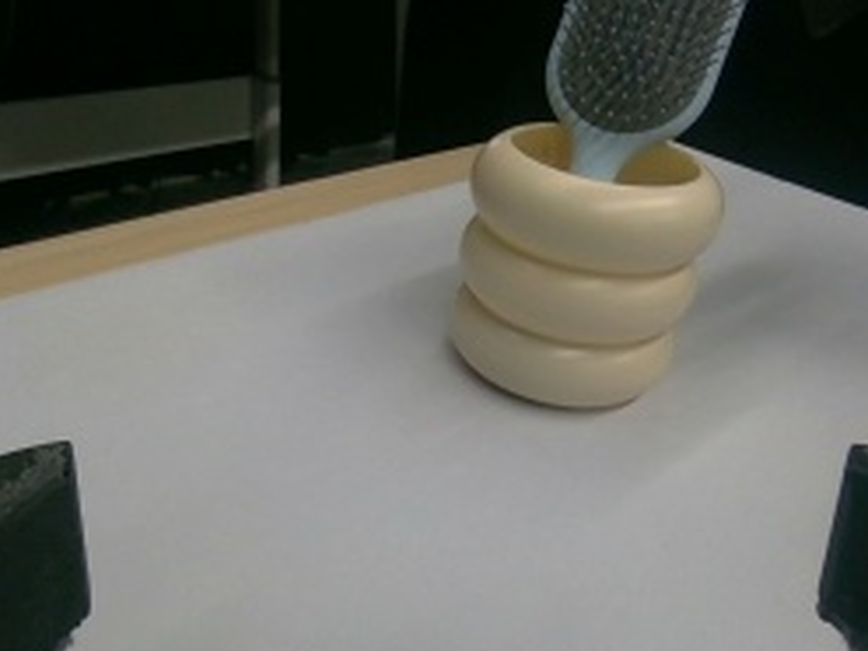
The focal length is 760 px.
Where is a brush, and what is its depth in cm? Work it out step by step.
Location: (638, 50)
Opposite edges: (551, 91), (712, 91)
Apparent span = 712 - 551 = 161 px
True span ≈ 6.2 cm
Distance from the camera = focal length · true span / apparent span = 760 · 6.2 / 161 = 29.3 cm
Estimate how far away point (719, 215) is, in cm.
29.7
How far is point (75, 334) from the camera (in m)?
0.346
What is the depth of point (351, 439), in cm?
30.6
